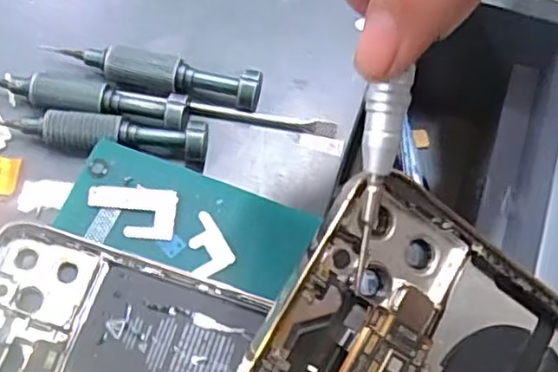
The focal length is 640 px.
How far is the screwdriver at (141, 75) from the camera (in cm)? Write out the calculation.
Edges: (47, 49), (261, 89)
Real size across the view ≈ 10.3 cm
Size in the image = √((261 - 47)² + (89 - 49)²) = 218 px
Depth = focal length · real size / size in the image = 640 · 10.3 / 218 = 30.2 cm
